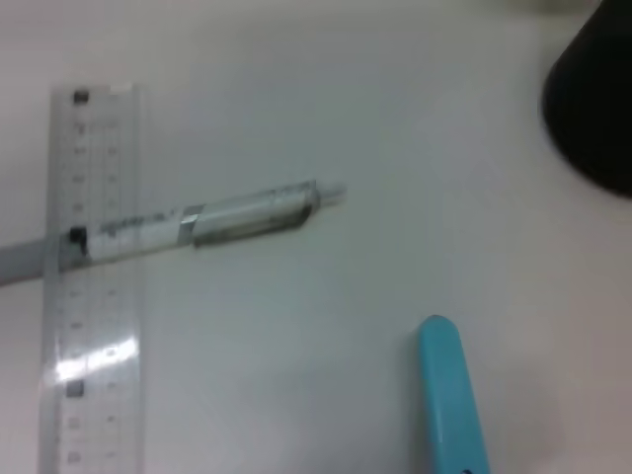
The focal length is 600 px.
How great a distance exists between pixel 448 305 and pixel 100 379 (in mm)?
124

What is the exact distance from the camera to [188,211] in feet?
0.707

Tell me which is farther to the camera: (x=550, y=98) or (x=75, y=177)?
(x=550, y=98)

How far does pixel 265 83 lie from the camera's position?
0.247 meters

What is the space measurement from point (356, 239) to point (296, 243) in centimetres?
2.3

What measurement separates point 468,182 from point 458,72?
5.3 centimetres

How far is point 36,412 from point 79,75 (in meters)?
0.128

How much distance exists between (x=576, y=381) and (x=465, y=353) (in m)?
0.041

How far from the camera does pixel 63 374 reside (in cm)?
19.4

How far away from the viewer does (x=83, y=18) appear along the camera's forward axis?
0.811ft

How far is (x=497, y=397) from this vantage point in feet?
0.695

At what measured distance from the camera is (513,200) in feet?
0.793

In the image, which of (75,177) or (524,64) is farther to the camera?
(524,64)

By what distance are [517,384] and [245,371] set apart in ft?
0.317

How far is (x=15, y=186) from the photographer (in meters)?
0.217

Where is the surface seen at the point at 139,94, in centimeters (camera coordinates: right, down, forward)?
(-7.2, -5.7, 23.6)

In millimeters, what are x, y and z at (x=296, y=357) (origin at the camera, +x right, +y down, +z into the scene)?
(-9, 42, 208)

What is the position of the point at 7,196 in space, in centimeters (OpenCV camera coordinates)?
(-11.2, -1.5, 21.5)

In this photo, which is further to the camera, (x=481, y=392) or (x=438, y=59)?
(x=438, y=59)

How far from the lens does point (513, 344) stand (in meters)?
0.220

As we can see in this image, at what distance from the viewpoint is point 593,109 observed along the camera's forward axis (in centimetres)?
23.2
